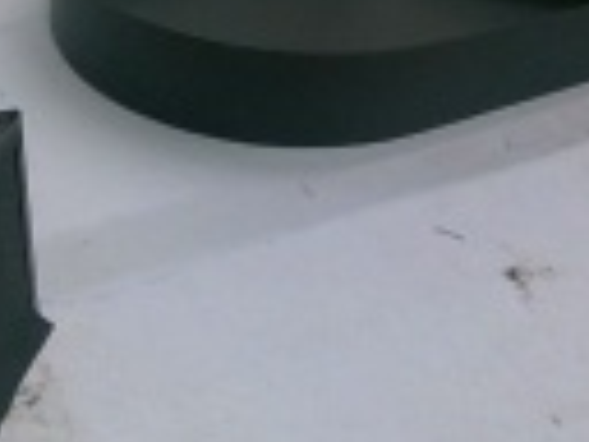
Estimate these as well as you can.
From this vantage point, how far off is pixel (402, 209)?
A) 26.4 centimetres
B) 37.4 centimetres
A) 26.4 centimetres
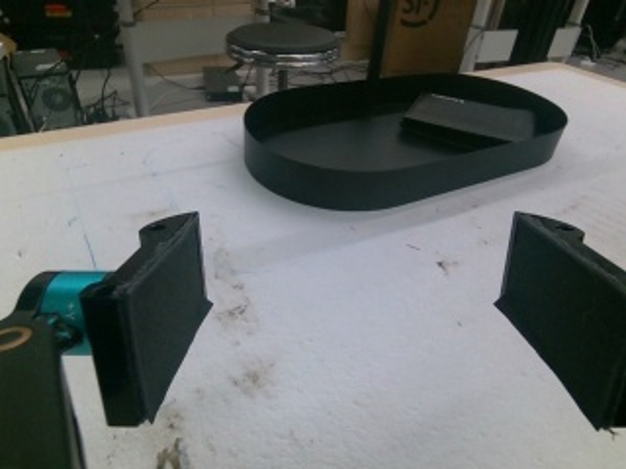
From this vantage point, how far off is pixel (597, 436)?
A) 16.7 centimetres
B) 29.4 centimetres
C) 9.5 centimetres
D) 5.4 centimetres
A) 16.7 centimetres
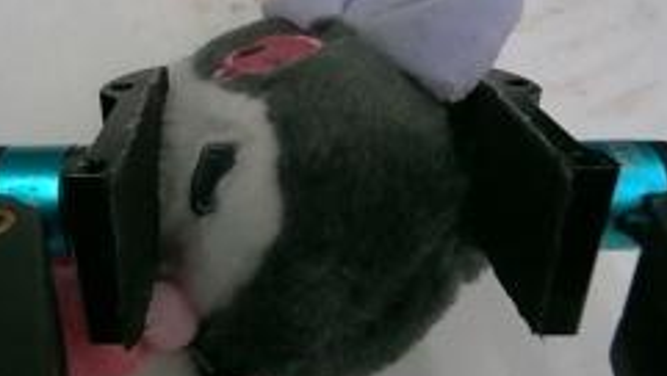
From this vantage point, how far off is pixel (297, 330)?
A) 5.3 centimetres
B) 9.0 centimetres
B) 9.0 centimetres
